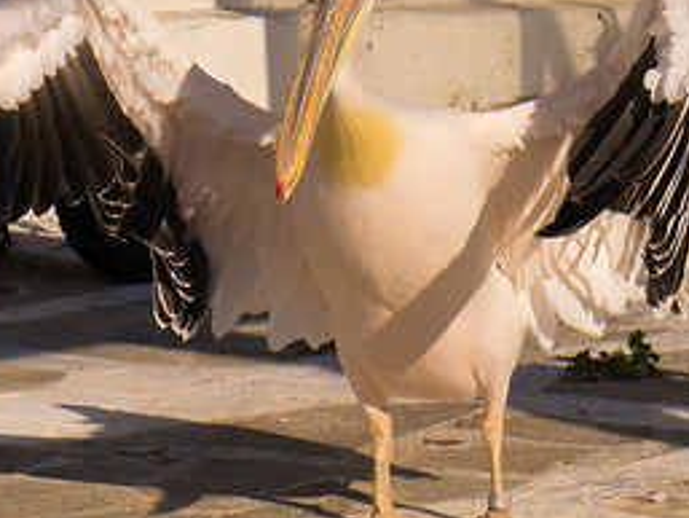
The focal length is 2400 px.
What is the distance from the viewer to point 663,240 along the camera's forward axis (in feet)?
18.5

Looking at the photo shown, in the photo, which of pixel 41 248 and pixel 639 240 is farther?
pixel 41 248

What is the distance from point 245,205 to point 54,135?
23.1 inches

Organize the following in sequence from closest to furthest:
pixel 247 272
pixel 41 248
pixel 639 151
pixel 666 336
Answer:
1. pixel 639 151
2. pixel 247 272
3. pixel 666 336
4. pixel 41 248

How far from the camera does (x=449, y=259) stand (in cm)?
555

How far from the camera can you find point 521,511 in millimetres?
6007

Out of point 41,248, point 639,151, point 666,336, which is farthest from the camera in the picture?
point 41,248

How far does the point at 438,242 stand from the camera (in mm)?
5517

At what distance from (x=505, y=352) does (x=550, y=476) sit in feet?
2.46

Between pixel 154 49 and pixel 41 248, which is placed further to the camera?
pixel 41 248

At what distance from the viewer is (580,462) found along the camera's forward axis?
6507 mm

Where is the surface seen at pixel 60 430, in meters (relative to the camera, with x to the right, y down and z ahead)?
(-0.83, 0.50, 7.16)

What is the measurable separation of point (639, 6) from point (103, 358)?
366 cm

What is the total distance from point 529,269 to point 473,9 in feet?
24.2

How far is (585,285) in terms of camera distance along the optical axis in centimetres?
595

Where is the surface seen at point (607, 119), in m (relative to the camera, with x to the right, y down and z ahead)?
(0.59, -0.31, 5.33)

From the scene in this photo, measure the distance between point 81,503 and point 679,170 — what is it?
190 centimetres

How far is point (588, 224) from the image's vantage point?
5.63 metres

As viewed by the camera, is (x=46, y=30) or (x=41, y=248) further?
(x=41, y=248)

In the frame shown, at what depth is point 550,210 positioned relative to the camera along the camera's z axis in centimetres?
565

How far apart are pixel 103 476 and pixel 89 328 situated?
245 cm

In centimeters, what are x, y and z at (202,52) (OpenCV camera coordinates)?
(-66, -97, 1128)

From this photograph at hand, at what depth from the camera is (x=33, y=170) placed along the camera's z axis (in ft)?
19.0
